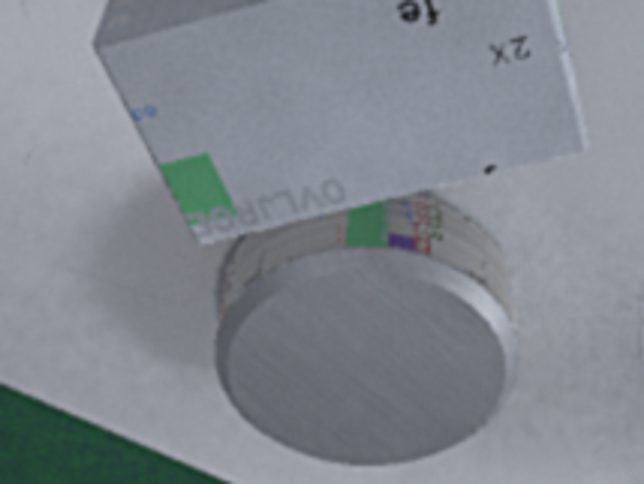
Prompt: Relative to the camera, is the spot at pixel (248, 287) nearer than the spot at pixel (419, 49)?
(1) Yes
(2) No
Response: 2

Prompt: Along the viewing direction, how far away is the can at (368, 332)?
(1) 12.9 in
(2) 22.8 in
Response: 1

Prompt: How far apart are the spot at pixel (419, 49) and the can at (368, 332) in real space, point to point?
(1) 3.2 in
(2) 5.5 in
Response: 2

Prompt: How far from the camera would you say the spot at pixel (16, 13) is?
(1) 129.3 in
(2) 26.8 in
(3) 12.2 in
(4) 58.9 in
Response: 3

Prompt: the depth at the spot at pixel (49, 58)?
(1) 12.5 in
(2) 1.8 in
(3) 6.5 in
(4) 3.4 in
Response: 1

